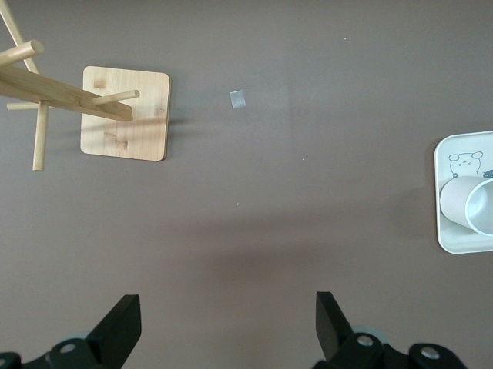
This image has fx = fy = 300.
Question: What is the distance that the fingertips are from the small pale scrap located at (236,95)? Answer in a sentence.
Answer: Measured at the fingertips, my distance to the small pale scrap located at (236,95) is 44.5 cm.

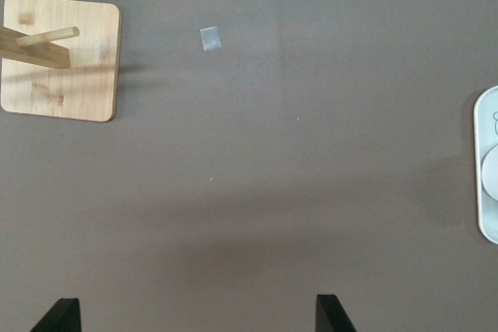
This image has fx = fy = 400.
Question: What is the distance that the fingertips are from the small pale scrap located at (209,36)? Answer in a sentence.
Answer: Measured at the fingertips, my distance to the small pale scrap located at (209,36) is 44.3 cm.

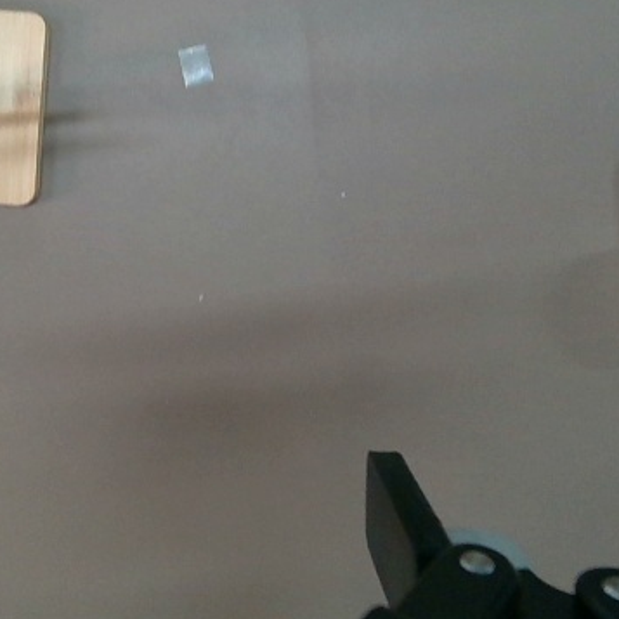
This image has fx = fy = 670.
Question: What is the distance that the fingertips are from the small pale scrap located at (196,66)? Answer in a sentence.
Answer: Measured at the fingertips, my distance to the small pale scrap located at (196,66) is 43.7 cm.

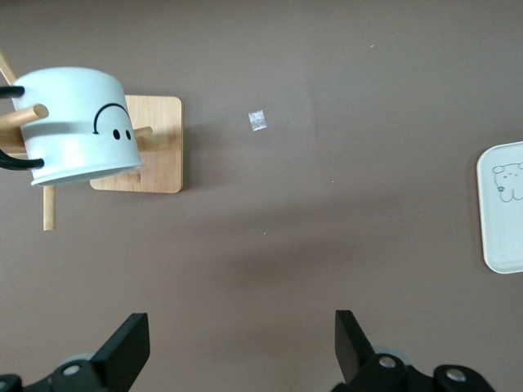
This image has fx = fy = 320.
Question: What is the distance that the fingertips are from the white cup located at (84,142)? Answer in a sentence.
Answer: Measured at the fingertips, my distance to the white cup located at (84,142) is 19.9 cm.

